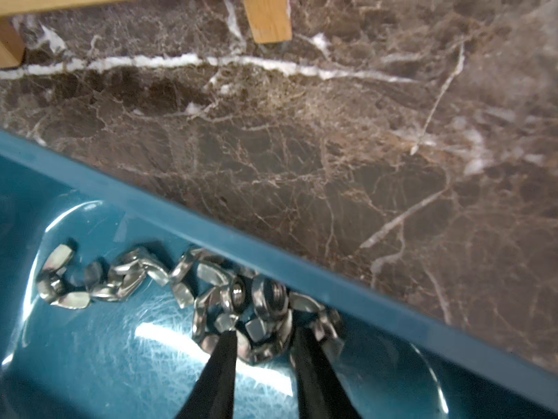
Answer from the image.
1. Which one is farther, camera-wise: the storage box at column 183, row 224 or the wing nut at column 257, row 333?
the wing nut
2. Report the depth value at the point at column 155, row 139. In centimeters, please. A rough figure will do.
12 centimeters
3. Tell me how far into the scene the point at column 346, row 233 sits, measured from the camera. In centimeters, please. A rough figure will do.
12 centimeters
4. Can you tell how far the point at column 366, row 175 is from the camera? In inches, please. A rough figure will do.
5 inches
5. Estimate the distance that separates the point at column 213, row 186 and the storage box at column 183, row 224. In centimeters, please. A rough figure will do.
7 centimeters
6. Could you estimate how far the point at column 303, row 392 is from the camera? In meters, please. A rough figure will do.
0.07 meters
